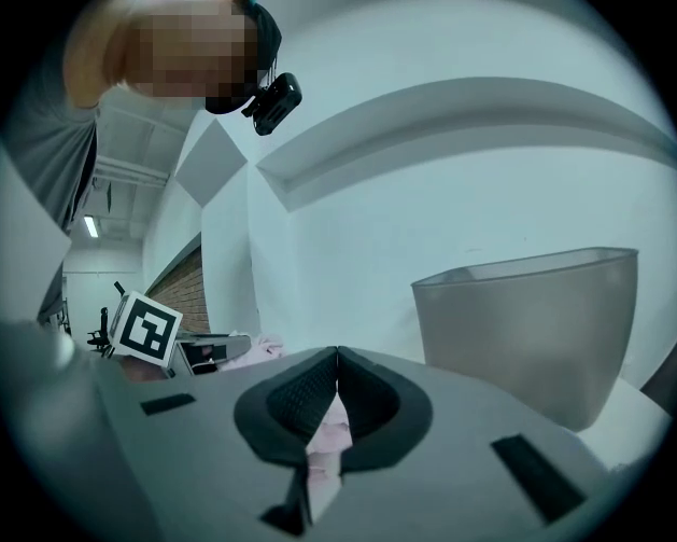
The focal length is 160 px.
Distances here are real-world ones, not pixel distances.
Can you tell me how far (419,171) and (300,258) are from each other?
0.493m

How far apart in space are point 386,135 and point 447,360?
649 millimetres

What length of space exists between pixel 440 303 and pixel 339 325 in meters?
0.372

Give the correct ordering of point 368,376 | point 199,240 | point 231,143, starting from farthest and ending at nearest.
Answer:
point 199,240 → point 231,143 → point 368,376

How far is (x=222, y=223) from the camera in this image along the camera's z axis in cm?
52.1

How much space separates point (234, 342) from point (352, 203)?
48.8 cm

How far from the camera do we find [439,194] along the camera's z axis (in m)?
0.398

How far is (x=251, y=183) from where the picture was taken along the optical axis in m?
0.468

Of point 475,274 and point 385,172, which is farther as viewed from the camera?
point 385,172

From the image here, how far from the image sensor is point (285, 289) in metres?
0.546

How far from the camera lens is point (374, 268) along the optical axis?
1.590 ft

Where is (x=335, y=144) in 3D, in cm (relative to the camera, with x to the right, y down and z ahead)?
(-1.1, -43.2, 47.5)

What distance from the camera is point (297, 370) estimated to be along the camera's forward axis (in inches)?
3.00

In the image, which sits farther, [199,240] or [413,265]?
[199,240]

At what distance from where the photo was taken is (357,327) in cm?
50.8

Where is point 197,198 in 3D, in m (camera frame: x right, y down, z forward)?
(-0.669, -0.342, 0.589)

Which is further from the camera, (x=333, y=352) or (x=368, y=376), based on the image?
(x=333, y=352)

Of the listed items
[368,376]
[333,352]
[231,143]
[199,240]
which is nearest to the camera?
[368,376]

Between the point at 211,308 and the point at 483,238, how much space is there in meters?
0.980

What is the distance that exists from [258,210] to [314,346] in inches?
20.48

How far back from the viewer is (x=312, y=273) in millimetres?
575

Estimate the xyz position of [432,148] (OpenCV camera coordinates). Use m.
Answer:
(0.291, -0.381, 0.393)

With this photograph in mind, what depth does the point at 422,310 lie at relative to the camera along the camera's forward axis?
25.8 centimetres
